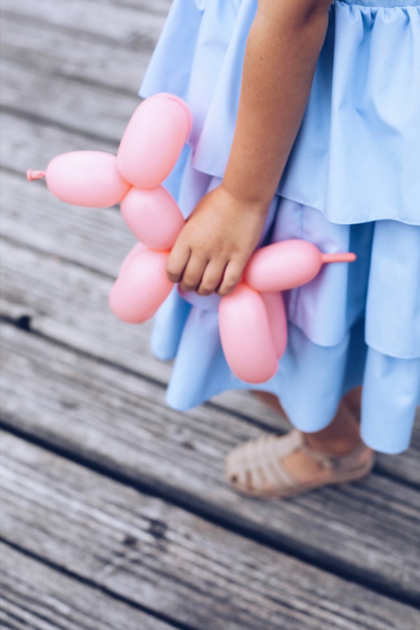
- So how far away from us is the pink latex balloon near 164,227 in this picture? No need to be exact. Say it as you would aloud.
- Six hundred seventy-five millimetres.
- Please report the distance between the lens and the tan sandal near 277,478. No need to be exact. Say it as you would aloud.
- Nine hundred nineteen millimetres.
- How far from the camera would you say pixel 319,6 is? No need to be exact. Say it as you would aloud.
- Five hundred eighty-three millimetres.
